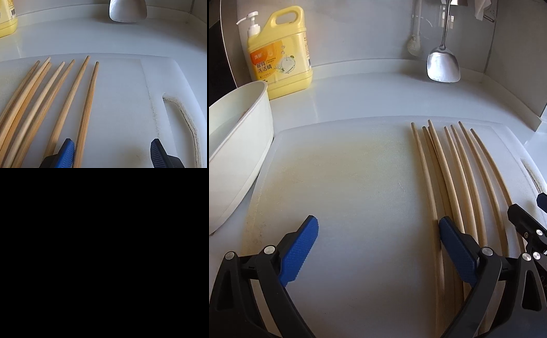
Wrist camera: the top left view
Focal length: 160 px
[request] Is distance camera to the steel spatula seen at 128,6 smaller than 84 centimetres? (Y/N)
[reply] Y.
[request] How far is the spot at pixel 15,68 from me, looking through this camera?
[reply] 22.3 centimetres.
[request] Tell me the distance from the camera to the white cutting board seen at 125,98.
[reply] 16.6 centimetres.
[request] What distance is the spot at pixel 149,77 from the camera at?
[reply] 19.5 centimetres.
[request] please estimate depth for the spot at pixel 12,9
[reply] 36.5 centimetres.
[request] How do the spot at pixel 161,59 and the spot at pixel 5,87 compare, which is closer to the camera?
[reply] The spot at pixel 5,87.
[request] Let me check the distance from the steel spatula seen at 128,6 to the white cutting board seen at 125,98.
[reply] 28.5 centimetres.
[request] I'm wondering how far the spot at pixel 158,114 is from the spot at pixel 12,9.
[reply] 46.3 centimetres.
